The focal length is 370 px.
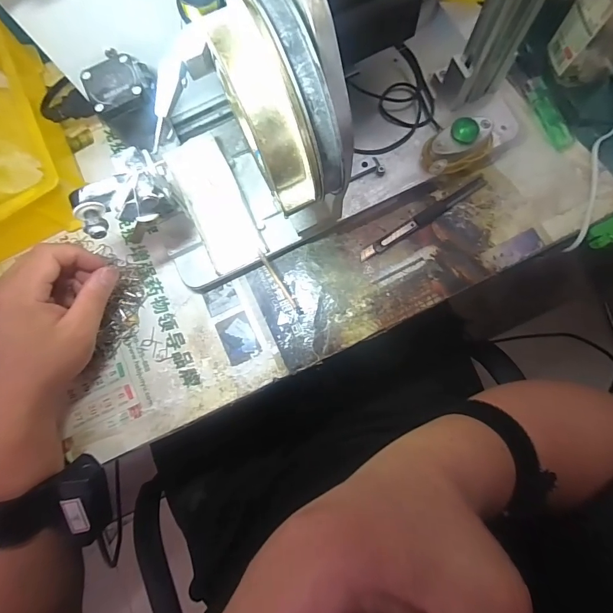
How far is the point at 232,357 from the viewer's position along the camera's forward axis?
34.8cm

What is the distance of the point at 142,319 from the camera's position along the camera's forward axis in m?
0.362

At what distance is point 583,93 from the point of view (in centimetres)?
37.0

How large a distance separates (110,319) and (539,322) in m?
1.119

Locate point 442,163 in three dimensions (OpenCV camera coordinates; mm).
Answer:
(123, -130, 335)

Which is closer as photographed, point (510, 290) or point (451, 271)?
point (451, 271)

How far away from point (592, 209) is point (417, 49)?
23.0cm

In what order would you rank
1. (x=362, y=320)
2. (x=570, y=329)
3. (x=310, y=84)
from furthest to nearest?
1. (x=570, y=329)
2. (x=362, y=320)
3. (x=310, y=84)

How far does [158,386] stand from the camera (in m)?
0.347

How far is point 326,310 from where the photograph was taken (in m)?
0.348

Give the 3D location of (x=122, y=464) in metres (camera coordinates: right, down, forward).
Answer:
(-0.298, 0.256, 0.597)

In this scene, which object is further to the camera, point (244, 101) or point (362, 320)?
point (362, 320)

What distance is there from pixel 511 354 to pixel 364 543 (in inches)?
50.40

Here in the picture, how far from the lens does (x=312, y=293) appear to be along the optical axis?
352mm

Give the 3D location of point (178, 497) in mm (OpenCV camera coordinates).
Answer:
(-170, 253, 488)

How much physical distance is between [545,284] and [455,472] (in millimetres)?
1099

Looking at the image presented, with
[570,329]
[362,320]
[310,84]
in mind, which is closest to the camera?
[310,84]

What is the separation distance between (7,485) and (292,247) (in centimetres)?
29.4

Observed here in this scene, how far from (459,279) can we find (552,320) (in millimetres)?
908

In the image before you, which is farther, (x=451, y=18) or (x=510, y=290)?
(x=510, y=290)

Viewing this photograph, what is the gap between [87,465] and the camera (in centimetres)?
29.6

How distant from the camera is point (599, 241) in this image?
33.9 centimetres

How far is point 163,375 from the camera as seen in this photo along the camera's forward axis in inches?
13.72
